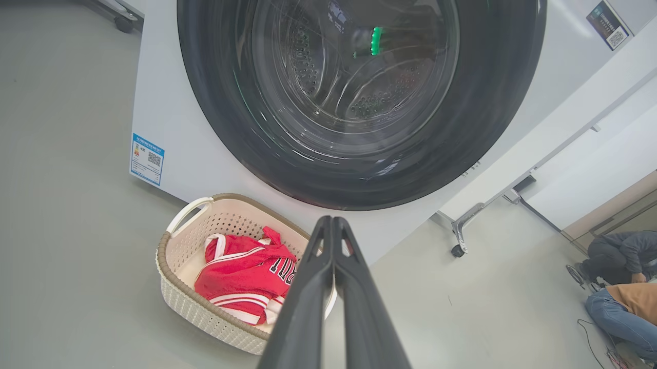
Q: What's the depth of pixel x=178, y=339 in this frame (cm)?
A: 40.2 centimeters
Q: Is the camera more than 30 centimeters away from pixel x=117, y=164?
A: yes
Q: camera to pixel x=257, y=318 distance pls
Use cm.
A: 40.9 centimeters
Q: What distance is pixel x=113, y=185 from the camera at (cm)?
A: 47.4 centimeters
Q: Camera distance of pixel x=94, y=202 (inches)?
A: 17.0 inches
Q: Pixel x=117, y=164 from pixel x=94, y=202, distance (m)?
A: 0.107 meters
